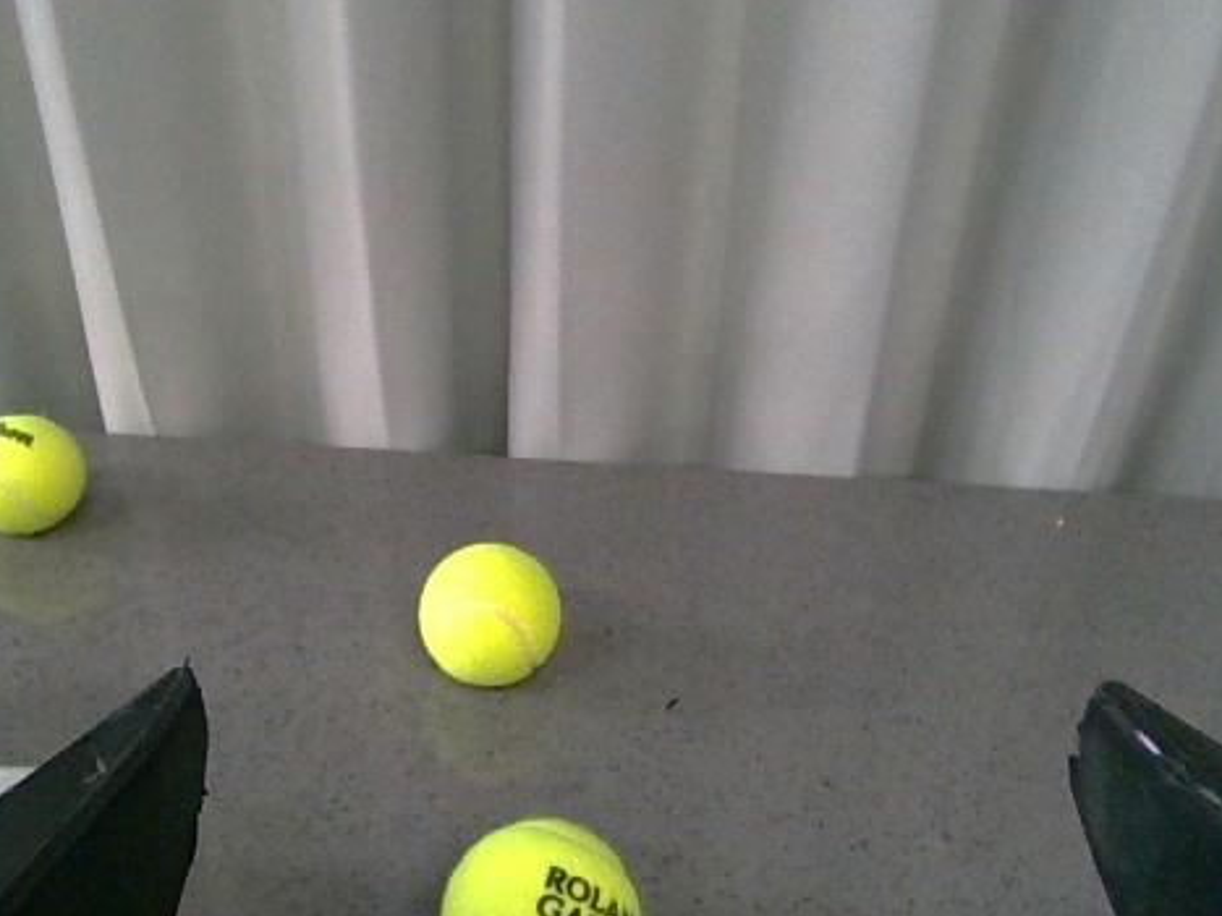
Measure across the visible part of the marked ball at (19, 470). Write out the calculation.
True size ≈ 6.7 cm
Endpoints: (19, 417), (19, 535)
Size in pixels = 535 - 417 = 118 px
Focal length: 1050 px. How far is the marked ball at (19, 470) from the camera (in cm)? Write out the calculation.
Distance from the camera = focal length × true size / size in pixels = 1050 × 6.7 / 118 = 59.6 cm
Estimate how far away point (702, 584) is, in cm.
58.6
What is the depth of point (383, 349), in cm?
66.5
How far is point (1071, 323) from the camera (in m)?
0.642
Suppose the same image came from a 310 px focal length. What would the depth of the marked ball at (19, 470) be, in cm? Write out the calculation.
Distance from the camera = focal length × true size / size in pixels = 310 × 6.7 / 118 = 17.6 cm
